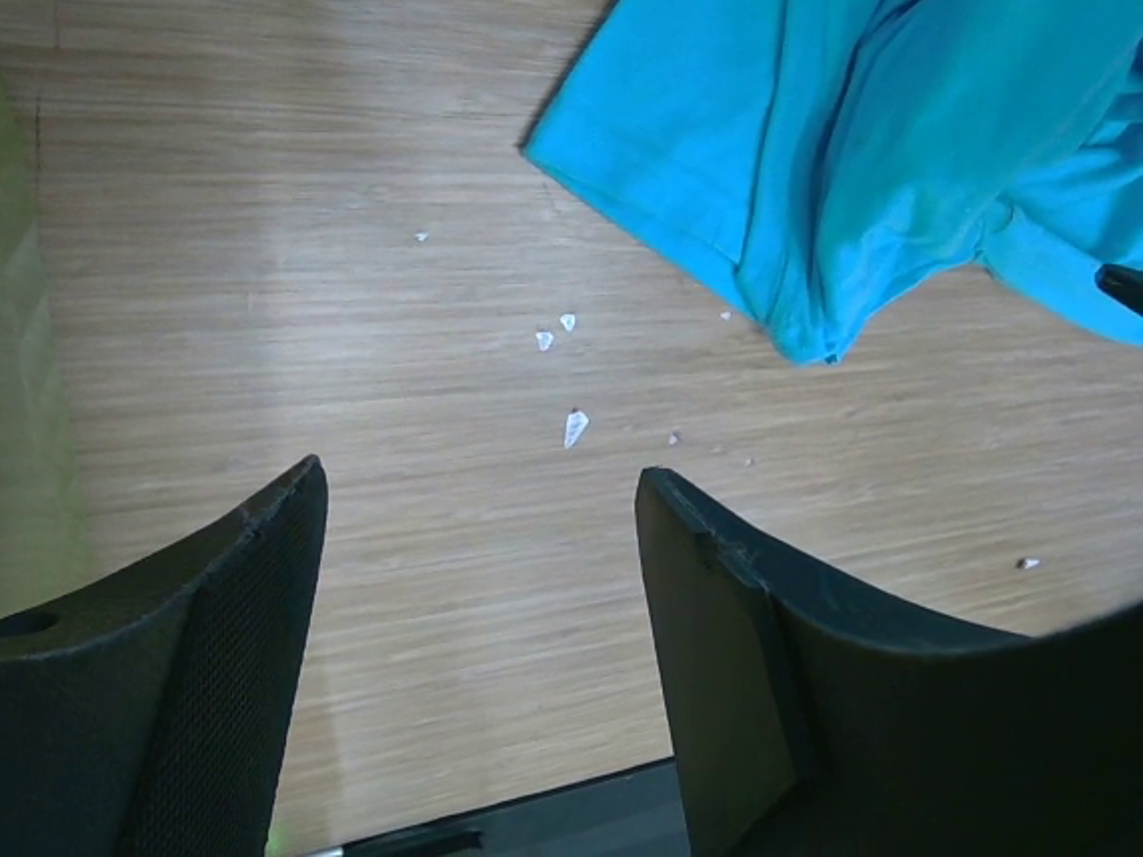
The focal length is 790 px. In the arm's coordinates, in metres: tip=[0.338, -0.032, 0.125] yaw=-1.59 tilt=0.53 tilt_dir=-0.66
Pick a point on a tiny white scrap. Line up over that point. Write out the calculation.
Tiny white scrap: at (575, 421)
Spot straight below the gripper: (370, 285)
Error right in the image ≈ 0.074 m
Error up in the image ≈ -0.064 m
Image right, in the arm's axes = (cos(yaw), sin(yaw)) = (cos(-1.59), sin(-1.59)) = (-0.019, -1.000)
Image up, in the arm's axes = (-sin(yaw), cos(yaw)) = (1.000, -0.019)
Move = error right × image right + error up × image up = 0.074 × (-0.019, -1.000) + (-0.064) × (1.000, -0.019) = (-0.065, -0.073) m
Target = tip + move = (0.338, -0.032) + (-0.065, -0.073) = (0.273, -0.105) m
Length of the move = √((-0.065)² + (-0.073)²) = 0.098 m
Lined up already (within 0.02 m)? 0.098 ≥ 0.02, so no
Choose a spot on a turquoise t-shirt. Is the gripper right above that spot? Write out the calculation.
Turquoise t-shirt: at (833, 101)
Spot straight below the gripper: (370, 285)
Error right in the image ≈ 0.157 m
Error up in the image ≈ 0.051 m
Image right, in the arm's axes = (cos(yaw), sin(yaw)) = (cos(-1.59), sin(-1.59)) = (-0.019, -1.000)
Image up, in the arm's axes = (-sin(yaw), cos(yaw)) = (1.000, -0.019)
Move = error right × image right + error up × image up = 0.157 × (-0.019, -1.000) + 0.051 × (1.000, -0.019) = (0.048, -0.158) m
Target = tip + move = (0.338, -0.032) + (0.048, -0.158) = (0.386, -0.190) m
Length of the move = √(0.048² + (-0.158)²) = 0.165 m
Lined up (within 0.02 m)? 0.165 ≥ 0.02, so no
